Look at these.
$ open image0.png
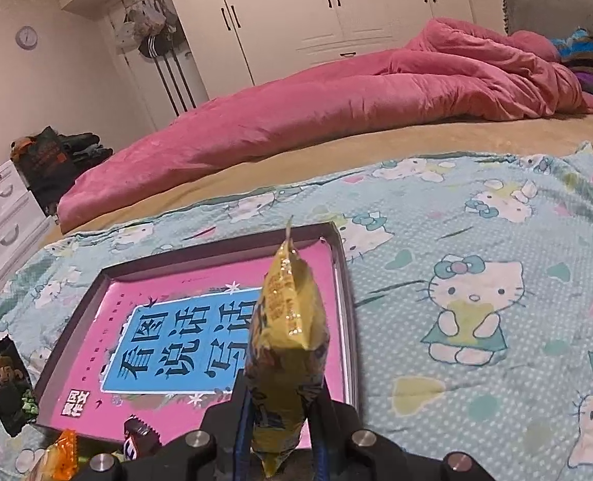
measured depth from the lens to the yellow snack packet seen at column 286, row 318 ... 7 centimeters
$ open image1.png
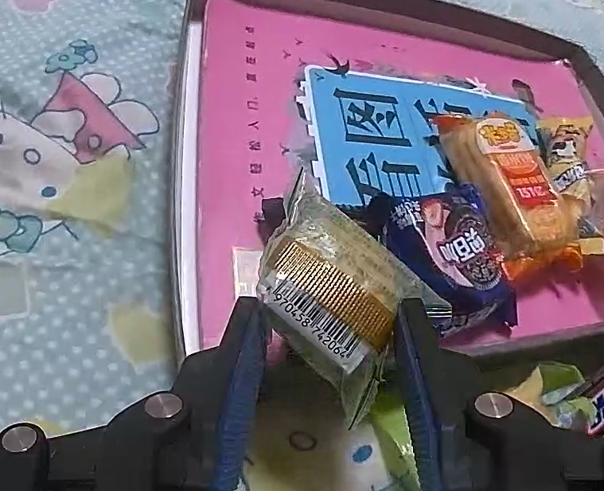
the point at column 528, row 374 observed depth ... 18 centimeters
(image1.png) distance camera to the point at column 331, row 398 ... 18 centimeters
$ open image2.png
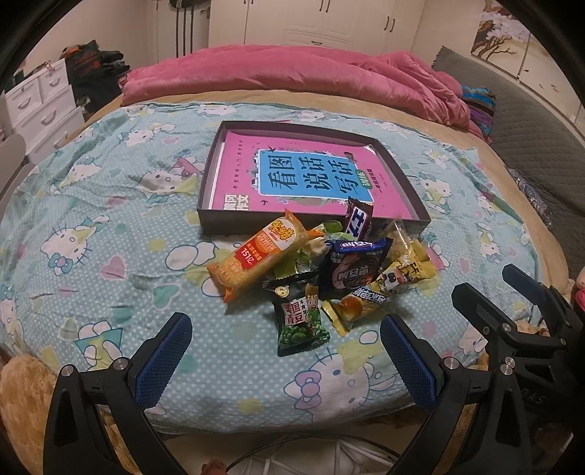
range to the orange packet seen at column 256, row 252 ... 19 centimeters
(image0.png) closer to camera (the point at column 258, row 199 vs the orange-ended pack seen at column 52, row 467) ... the orange-ended pack seen at column 52, row 467
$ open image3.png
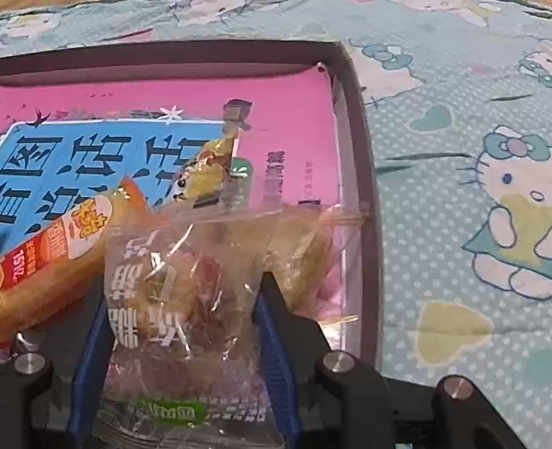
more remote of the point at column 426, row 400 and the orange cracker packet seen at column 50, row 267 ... the orange cracker packet seen at column 50, row 267
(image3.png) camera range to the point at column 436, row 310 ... 17 centimeters
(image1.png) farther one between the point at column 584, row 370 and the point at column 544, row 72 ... the point at column 544, row 72
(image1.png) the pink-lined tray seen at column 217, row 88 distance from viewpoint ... 23 centimeters
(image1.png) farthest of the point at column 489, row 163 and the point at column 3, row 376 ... the point at column 489, row 163
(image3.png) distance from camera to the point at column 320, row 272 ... 16 centimeters
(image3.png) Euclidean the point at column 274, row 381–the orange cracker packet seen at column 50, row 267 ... 9 centimeters
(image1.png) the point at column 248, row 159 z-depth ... 22 centimeters
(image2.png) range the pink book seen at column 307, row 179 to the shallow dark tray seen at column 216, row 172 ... 13 centimeters
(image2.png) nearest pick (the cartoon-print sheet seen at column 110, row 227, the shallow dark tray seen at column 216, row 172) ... the cartoon-print sheet
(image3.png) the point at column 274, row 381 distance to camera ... 9 centimeters
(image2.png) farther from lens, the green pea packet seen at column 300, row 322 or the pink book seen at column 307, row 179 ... the pink book
